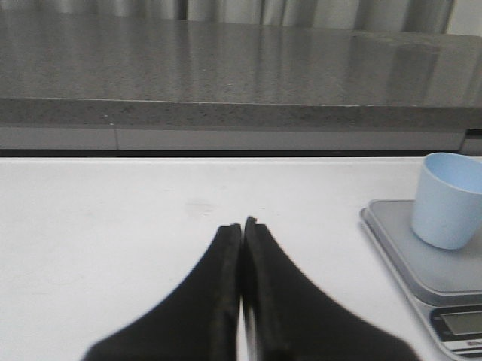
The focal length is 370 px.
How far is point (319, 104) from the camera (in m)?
0.571
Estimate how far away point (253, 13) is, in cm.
108.8
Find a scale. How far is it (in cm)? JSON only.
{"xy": [439, 280], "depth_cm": 35.8}
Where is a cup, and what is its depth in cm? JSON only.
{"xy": [447, 206], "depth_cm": 36.1}
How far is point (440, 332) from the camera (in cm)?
32.8
